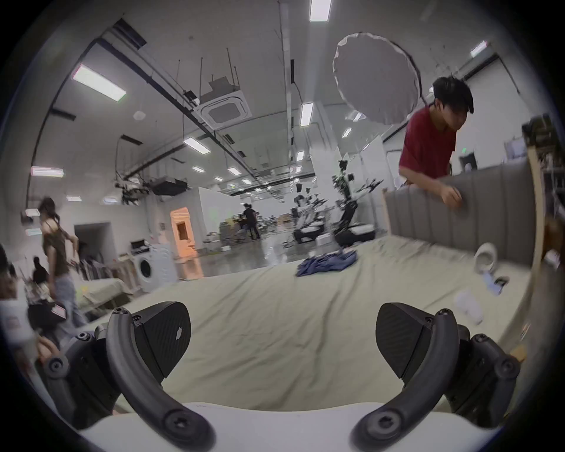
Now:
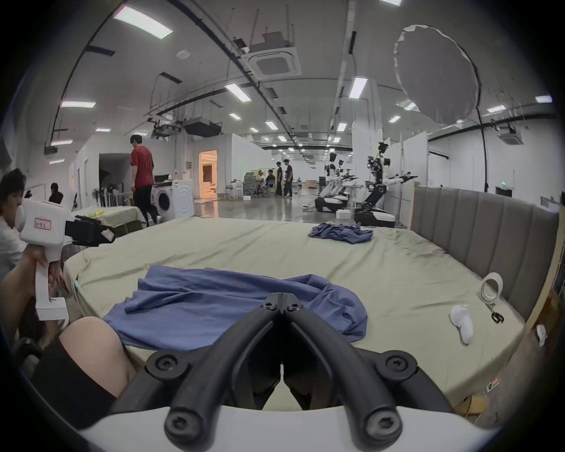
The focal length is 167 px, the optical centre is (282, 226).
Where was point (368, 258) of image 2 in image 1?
[359, 280]
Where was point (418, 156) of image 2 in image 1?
[378, 162]
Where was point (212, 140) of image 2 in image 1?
[180, 198]
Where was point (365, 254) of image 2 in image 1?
[356, 276]
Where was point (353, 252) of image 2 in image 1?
[344, 279]
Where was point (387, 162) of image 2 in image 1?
[351, 178]
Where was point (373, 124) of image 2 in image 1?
[328, 144]
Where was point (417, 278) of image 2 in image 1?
[412, 282]
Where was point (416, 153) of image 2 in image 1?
[376, 159]
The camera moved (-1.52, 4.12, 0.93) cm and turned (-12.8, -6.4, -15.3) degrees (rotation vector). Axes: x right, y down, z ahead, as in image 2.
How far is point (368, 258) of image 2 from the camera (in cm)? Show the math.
In image 1: (359, 280)
Lens distortion: too large to triangulate
Estimated depth ≈ 63.0 cm
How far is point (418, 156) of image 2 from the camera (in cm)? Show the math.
In image 1: (378, 162)
Lens distortion: too large to triangulate
Estimated depth ≈ 210.4 cm
